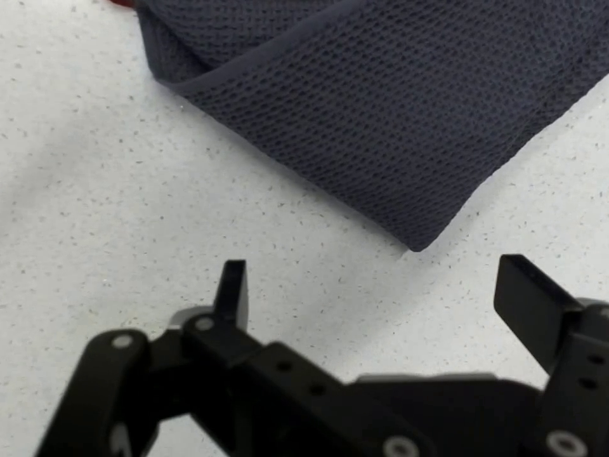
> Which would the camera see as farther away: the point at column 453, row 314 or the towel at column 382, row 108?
The point at column 453, row 314
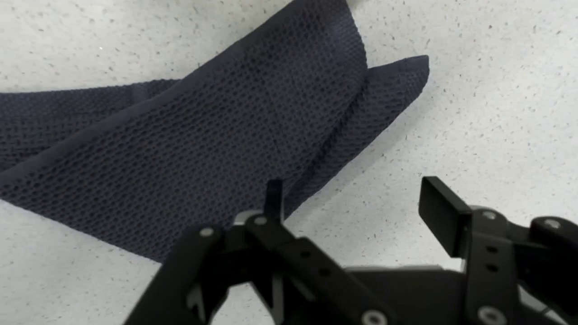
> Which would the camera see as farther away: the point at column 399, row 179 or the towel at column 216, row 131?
The point at column 399, row 179
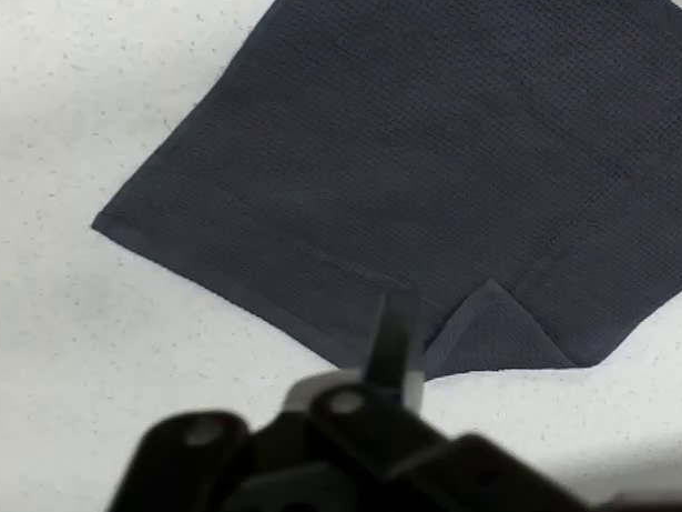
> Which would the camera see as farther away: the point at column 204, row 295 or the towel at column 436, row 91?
The point at column 204, row 295
